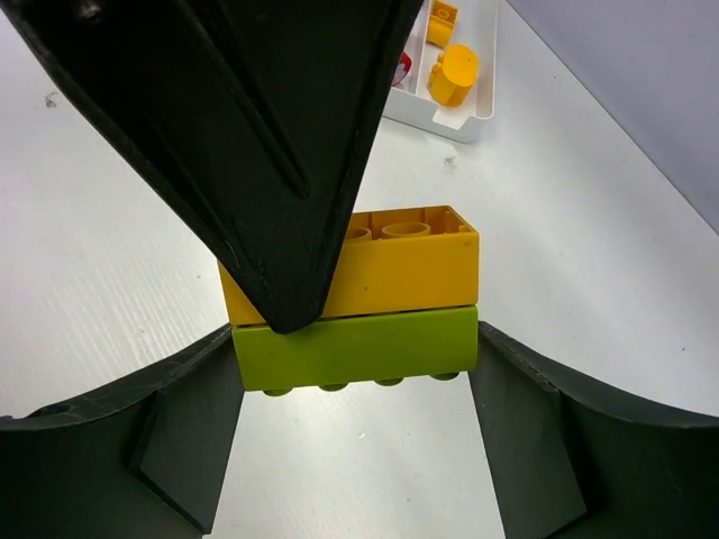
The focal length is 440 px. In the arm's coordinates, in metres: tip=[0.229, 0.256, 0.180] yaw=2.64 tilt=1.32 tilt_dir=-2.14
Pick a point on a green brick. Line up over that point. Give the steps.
Green brick: at (354, 349)
Spot straight below the gripper: (355, 329)
Offset right in the picture ≈ -0.007 m
Offset up in the picture ≈ -0.014 m
Picture right, in the arm's axes = (cos(yaw), sin(yaw)) = (cos(2.64), sin(2.64)) = (-0.877, 0.481)
Picture up, in the arm's axes = (-sin(yaw), cos(yaw)) = (-0.481, -0.877)
Move = offset right × picture right + offset up × picture up = -0.007 × (-0.877, 0.481) + (-0.014) × (-0.481, -0.877) = (0.013, 0.009) m
New position = tip + move = (0.229, 0.256) + (0.013, 0.009) = (0.242, 0.265) m
Distance to move = √(0.013² + 0.009²) = 0.016 m
Lined up before moving (within 0.02 m)? 0.016 < 0.02, so yes
